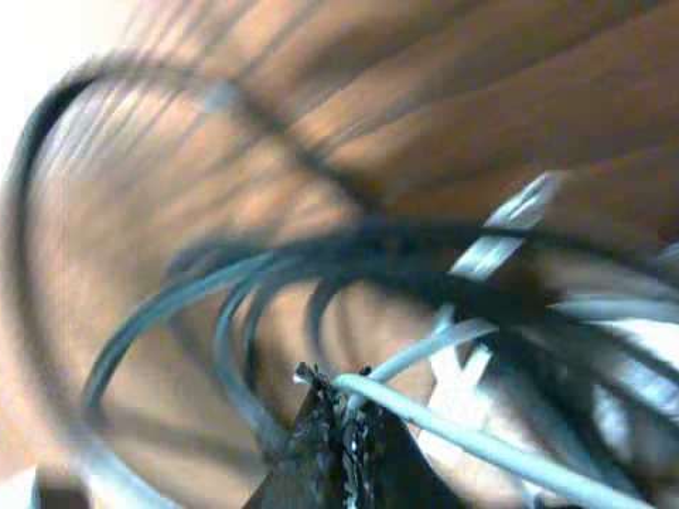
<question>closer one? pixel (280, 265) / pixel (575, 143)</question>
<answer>Pixel (575, 143).</answer>
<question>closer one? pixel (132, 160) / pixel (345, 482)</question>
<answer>Pixel (345, 482).</answer>
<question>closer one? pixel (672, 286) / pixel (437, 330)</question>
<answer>Pixel (672, 286).</answer>
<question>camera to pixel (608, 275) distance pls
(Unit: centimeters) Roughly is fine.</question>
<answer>8 centimetres.</answer>
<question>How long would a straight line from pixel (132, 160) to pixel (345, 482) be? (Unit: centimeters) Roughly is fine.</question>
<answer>15 centimetres.</answer>
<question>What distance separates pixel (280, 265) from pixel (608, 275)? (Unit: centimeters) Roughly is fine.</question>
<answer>9 centimetres.</answer>
